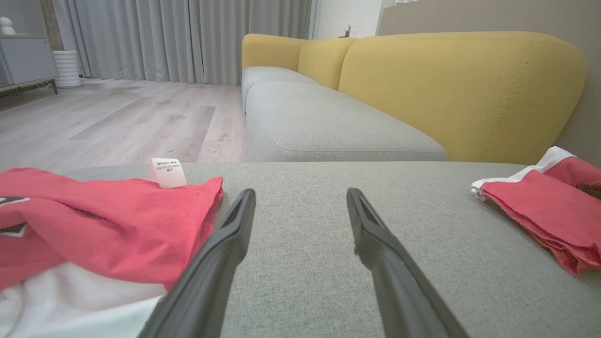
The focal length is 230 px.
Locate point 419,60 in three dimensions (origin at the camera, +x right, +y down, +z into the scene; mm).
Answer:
(454, -453, 859)

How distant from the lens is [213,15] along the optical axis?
2859mm

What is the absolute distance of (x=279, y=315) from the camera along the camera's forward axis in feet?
0.513

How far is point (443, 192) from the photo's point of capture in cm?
32.9

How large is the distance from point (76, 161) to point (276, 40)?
7.028 feet

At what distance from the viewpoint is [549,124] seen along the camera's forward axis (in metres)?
0.623

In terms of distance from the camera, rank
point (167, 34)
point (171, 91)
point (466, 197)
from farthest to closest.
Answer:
point (167, 34) → point (171, 91) → point (466, 197)

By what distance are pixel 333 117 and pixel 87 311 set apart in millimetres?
687

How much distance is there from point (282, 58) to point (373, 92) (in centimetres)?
170.3

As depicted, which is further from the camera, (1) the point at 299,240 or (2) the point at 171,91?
(2) the point at 171,91

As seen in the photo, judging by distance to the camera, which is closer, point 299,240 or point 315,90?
point 299,240

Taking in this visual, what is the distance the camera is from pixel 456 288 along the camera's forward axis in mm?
187

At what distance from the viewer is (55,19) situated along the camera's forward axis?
6.672 ft

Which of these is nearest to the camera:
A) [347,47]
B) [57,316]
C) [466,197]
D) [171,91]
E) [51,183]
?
[57,316]

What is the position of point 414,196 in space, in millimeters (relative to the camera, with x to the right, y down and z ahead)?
(154, 24, 307)

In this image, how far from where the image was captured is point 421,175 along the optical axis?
1.242 feet

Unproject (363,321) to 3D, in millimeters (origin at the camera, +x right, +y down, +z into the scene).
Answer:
(44, 100, 158)

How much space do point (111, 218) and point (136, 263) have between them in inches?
1.63

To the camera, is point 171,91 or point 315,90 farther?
point 171,91

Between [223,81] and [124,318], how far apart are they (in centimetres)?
361.2

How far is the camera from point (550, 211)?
24.0 centimetres

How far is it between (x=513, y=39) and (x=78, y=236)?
937 millimetres

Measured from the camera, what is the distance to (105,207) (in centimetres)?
16.5
